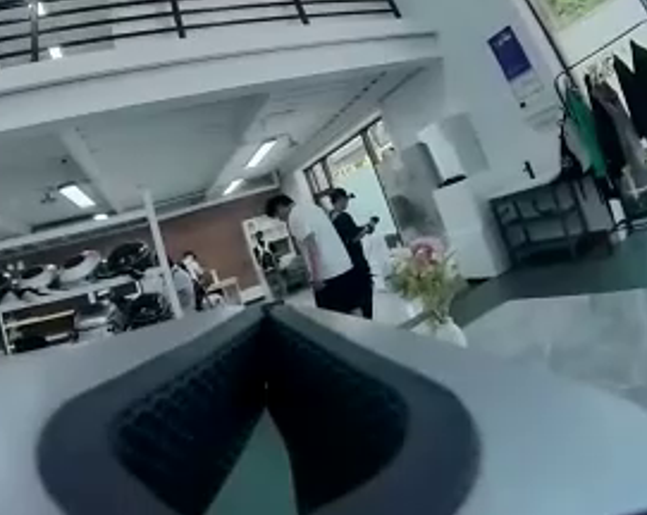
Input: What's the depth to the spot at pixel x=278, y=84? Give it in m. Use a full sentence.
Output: In camera coordinates, the spot at pixel x=278, y=84 has a depth of 2.90 metres.
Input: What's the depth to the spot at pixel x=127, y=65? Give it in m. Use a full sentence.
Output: In camera coordinates, the spot at pixel x=127, y=65 has a depth of 2.20 metres.
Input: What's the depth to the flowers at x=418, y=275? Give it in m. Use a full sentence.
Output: In camera coordinates, the flowers at x=418, y=275 has a depth of 0.84 metres.
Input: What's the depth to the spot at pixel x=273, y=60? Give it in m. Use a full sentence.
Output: In camera coordinates, the spot at pixel x=273, y=60 has a depth of 2.80 metres.
